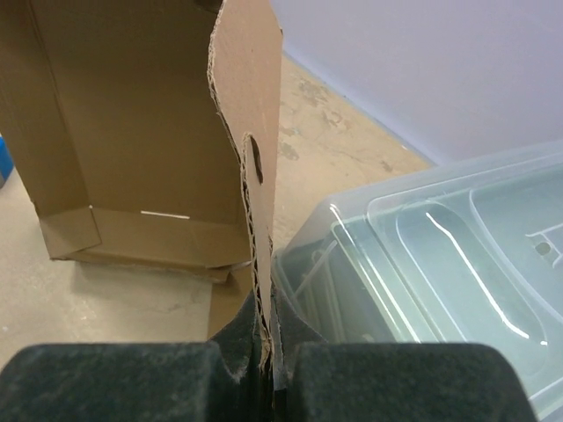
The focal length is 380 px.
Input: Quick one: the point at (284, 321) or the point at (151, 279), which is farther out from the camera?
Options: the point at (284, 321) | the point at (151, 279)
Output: the point at (151, 279)
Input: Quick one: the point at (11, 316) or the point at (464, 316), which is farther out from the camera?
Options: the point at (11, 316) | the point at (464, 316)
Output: the point at (11, 316)
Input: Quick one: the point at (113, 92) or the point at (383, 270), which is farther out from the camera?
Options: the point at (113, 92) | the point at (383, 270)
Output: the point at (113, 92)
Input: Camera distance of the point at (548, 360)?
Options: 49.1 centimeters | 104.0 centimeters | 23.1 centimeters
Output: 23.1 centimeters
